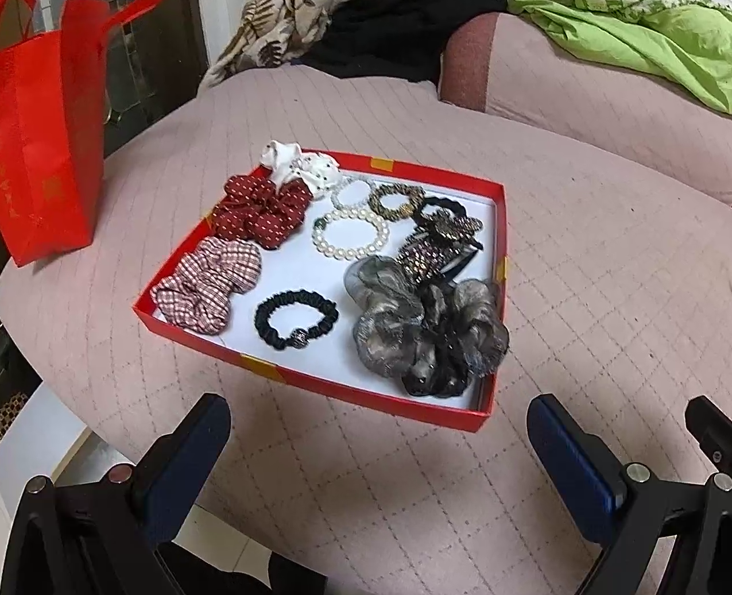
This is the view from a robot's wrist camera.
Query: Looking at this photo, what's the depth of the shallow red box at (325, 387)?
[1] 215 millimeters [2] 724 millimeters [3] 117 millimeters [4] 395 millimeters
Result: [1] 215 millimeters
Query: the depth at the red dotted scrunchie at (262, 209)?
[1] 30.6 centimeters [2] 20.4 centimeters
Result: [1] 30.6 centimeters
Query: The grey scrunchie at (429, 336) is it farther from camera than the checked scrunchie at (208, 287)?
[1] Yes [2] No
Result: [2] No
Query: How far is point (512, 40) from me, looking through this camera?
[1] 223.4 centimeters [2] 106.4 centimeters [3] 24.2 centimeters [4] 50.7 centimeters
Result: [4] 50.7 centimeters
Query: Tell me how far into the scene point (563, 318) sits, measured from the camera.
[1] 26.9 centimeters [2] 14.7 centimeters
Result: [1] 26.9 centimeters
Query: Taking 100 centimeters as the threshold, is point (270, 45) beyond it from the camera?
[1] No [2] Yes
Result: [1] No
